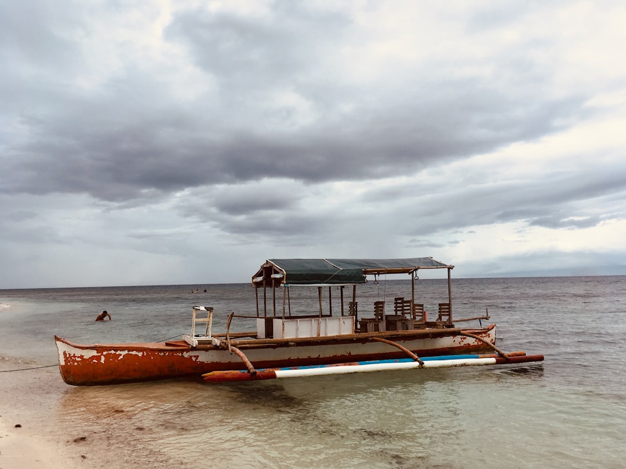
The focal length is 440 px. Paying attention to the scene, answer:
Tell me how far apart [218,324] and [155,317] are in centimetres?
1201

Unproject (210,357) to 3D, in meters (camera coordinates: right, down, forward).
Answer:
(-3.18, 3.80, 13.72)

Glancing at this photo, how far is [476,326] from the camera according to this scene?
1369 inches

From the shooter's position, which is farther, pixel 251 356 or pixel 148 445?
pixel 251 356

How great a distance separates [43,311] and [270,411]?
2051 inches

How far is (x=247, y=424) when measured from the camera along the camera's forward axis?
988cm

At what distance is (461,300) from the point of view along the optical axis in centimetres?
6222

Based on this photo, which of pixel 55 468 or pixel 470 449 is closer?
pixel 55 468

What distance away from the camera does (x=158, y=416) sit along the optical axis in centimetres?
1038

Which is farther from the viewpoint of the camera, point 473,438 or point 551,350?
point 551,350

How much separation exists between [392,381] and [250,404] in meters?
5.09

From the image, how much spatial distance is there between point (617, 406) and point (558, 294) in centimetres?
6749

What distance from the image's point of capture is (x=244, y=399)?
12.2 m

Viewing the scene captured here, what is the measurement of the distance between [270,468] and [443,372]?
9885 mm

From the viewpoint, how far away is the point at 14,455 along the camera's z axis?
7688 millimetres

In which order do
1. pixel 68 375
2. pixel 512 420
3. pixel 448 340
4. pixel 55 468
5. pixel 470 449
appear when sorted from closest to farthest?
pixel 55 468 < pixel 470 449 < pixel 512 420 < pixel 68 375 < pixel 448 340

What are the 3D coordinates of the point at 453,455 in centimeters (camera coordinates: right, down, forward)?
(266, 418, 840)

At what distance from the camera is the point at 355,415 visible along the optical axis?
35.1ft

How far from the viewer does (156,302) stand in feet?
242

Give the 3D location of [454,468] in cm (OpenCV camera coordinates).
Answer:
(249, 412, 780)

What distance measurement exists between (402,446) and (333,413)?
251cm

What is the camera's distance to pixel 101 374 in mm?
12773

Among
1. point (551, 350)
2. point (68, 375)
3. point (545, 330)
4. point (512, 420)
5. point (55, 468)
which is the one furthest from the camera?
point (545, 330)
